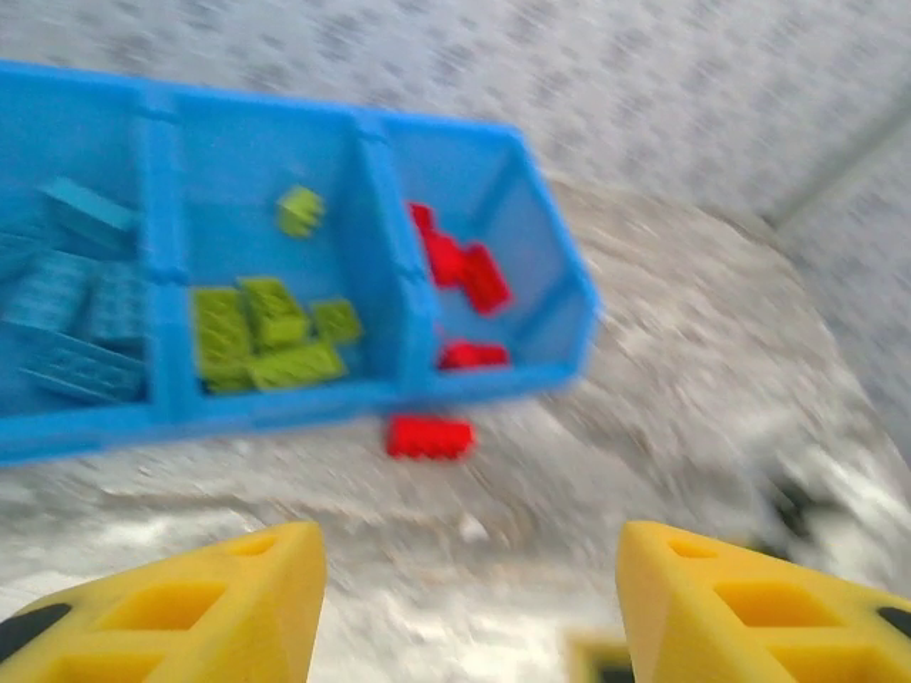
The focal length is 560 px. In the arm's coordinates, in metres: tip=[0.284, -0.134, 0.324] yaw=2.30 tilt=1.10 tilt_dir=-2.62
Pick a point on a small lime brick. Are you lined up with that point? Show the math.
Small lime brick: pixel (336, 319)
Where the gripper would land if it went straight down: (278, 677)
Gap right in the image ≈ -0.002 m
Gap up in the image ≈ 0.246 m
Image right, in the arm's axes = (cos(yaw), sin(yaw)) = (cos(2.30), sin(2.30)) = (-0.666, 0.746)
Image up, in the arm's axes = (-sin(yaw), cos(yaw)) = (-0.746, -0.666)
Move = gap right × image right + gap up × image up = -0.002 × (-0.666, 0.746) + 0.246 × (-0.746, -0.666) = (-0.182, -0.165) m
Target = tip + move = (0.284, -0.134) + (-0.182, -0.165) = (0.102, -0.299) m
Length of the move = √((-0.182)² + (-0.165)²) = 0.246 m
Lined up (within 0.02 m)? 0.246 ≥ 0.02, so no
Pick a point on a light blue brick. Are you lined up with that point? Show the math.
Light blue brick: pixel (74, 369)
Where the gripper would land if it went straight down: (278, 677)
Gap right in the image ≈ -0.164 m
Gap up in the image ≈ 0.169 m
Image right, in the arm's axes = (cos(yaw), sin(yaw)) = (cos(2.30), sin(2.30)) = (-0.666, 0.746)
Image up, in the arm's axes = (-sin(yaw), cos(yaw)) = (-0.746, -0.666)
Move = gap right × image right + gap up × image up = -0.164 × (-0.666, 0.746) + 0.169 × (-0.746, -0.666) = (-0.017, -0.235) m
Target = tip + move = (0.284, -0.134) + (-0.017, -0.235) = (0.267, -0.369) m
Length of the move = √((-0.017)² + (-0.235)²) = 0.236 m
Lined up (within 0.02 m)? 0.236 ≥ 0.02, so no
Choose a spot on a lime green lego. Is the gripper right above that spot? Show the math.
Lime green lego: pixel (302, 209)
Where the gripper would land if it went straight down: (278, 677)
Gap right in the image ≈ -0.047 m (measured parallel to the ground, though from here the point appears right of the landing spot)
Gap up in the image ≈ 0.345 m
Image right, in the arm's axes = (cos(yaw), sin(yaw)) = (cos(2.30), sin(2.30)) = (-0.666, 0.746)
Image up, in the arm's axes = (-sin(yaw), cos(yaw)) = (-0.746, -0.666)
Move = gap right × image right + gap up × image up = -0.047 × (-0.666, 0.746) + 0.345 × (-0.746, -0.666) = (-0.226, -0.265) m
Target = tip + move = (0.284, -0.134) + (-0.226, -0.265) = (0.058, -0.399) m
Length of the move = √((-0.226)² + (-0.265)²) = 0.348 m
Lined up (within 0.02 m)? 0.348 ≥ 0.02, so no
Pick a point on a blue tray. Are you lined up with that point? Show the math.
Blue tray: pixel (201, 160)
Where the gripper would land if it went straight down: (278, 677)
Gap right in the image ≈ -0.129 m
Gap up in the image ≈ 0.340 m
Image right, in the arm's axes = (cos(yaw), sin(yaw)) = (cos(2.30), sin(2.30)) = (-0.666, 0.746)
Image up, in the arm's axes = (-sin(yaw), cos(yaw)) = (-0.746, -0.666)
Move = gap right × image right + gap up × image up = -0.129 × (-0.666, 0.746) + 0.340 × (-0.746, -0.666) = (-0.168, -0.323) m
Target = tip + move = (0.284, -0.134) + (-0.168, -0.323) = (0.116, -0.457) m
Length of the move = √((-0.168)² + (-0.323)²) = 0.364 m
Lined up (within 0.02 m)? 0.364 ≥ 0.02, so no
